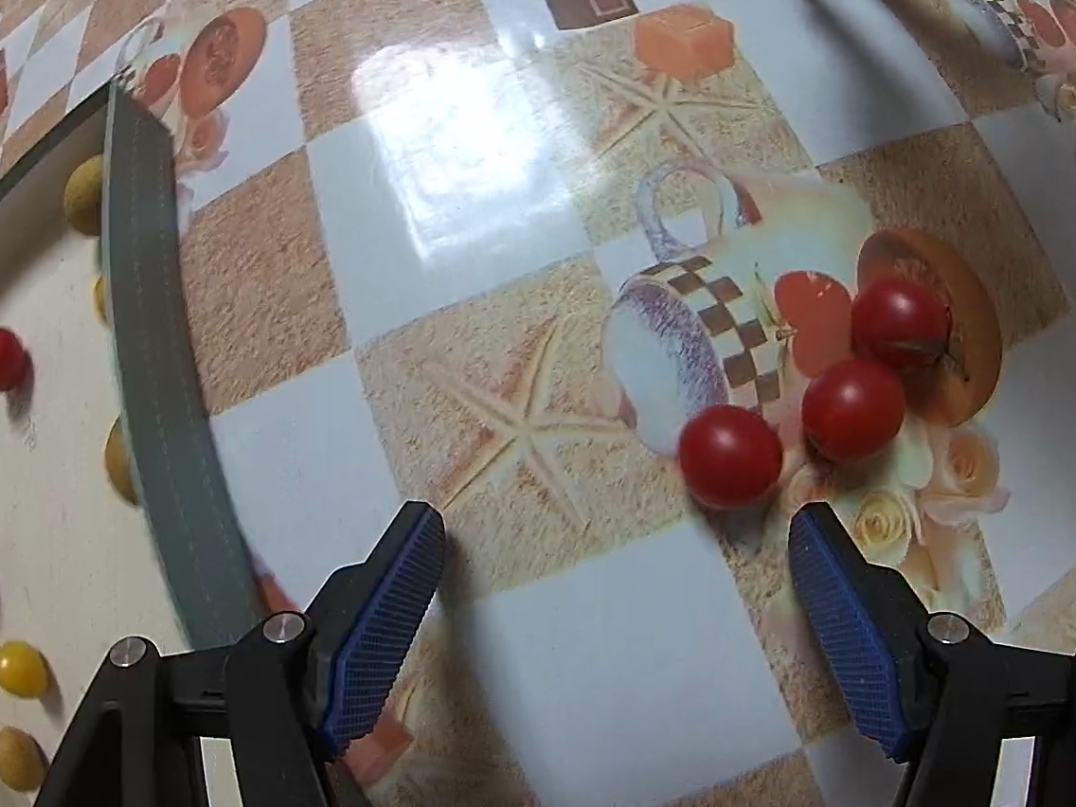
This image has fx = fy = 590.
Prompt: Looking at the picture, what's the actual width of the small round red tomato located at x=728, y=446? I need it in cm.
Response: 2.1 centimeters

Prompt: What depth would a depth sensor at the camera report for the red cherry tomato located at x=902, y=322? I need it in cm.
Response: 11.6 centimeters

